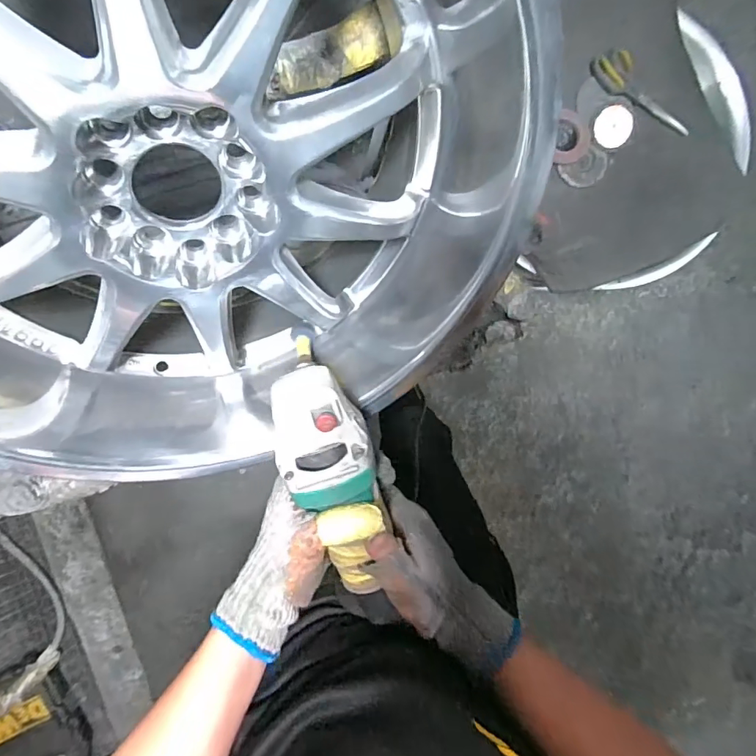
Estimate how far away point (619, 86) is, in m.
0.772
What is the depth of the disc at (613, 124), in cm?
79.5
